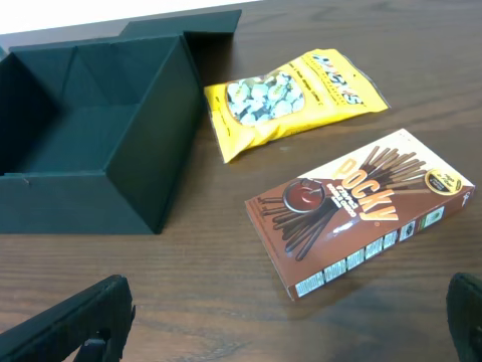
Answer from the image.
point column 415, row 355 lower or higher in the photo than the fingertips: Lower.
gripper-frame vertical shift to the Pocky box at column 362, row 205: Down by 40 mm.
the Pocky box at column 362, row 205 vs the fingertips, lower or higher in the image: Higher.
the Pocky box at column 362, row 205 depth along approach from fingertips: 129 mm.
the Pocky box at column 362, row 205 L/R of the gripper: Right.
